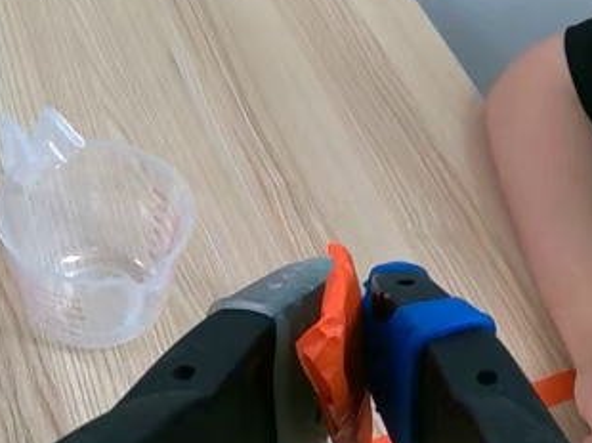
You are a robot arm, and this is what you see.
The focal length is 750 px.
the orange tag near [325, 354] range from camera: 11 centimetres
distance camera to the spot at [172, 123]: 57 centimetres
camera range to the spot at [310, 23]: 68 centimetres
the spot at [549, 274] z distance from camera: 51 centimetres
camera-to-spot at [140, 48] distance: 61 centimetres
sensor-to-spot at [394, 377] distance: 11 centimetres
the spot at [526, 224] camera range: 54 centimetres
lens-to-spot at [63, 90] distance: 56 centimetres
